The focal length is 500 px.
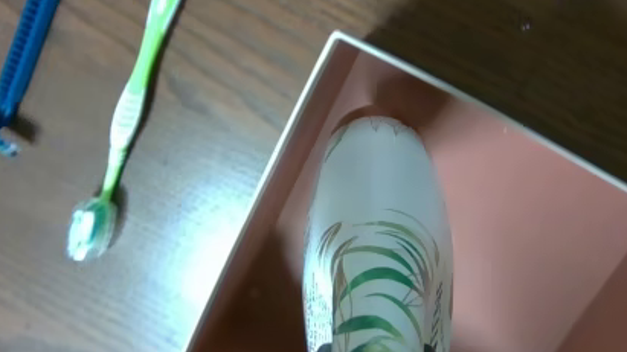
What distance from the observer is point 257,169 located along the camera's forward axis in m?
0.296

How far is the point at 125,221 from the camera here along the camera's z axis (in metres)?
0.321

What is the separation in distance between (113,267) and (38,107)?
106 mm

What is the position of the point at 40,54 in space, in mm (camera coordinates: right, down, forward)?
(-155, -69, 307)

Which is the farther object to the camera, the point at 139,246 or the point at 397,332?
the point at 139,246

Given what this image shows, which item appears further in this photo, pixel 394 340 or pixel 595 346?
pixel 595 346

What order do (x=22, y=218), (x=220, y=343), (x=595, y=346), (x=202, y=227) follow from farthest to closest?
(x=22, y=218) > (x=202, y=227) > (x=220, y=343) > (x=595, y=346)

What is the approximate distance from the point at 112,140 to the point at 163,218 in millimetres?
54

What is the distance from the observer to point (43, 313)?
1.143 ft

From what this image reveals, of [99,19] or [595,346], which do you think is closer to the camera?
[595,346]

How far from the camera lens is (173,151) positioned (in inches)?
11.96

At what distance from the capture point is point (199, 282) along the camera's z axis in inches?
12.59

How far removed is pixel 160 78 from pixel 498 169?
197 millimetres

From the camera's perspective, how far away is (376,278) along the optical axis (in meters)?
0.087

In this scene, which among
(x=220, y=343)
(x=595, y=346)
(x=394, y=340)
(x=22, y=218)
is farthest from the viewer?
(x=22, y=218)

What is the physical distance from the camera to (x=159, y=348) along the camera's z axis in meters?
0.337

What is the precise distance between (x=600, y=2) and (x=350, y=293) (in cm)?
23.4

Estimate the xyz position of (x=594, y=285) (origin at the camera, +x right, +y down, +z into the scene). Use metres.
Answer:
(0.164, 0.064, 0.268)

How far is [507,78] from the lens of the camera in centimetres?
25.6

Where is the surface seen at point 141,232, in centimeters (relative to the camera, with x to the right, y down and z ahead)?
(-10.6, 3.6, 32.0)

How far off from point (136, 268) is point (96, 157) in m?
0.073

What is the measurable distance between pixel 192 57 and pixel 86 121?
78 millimetres

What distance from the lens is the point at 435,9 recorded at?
0.257 m
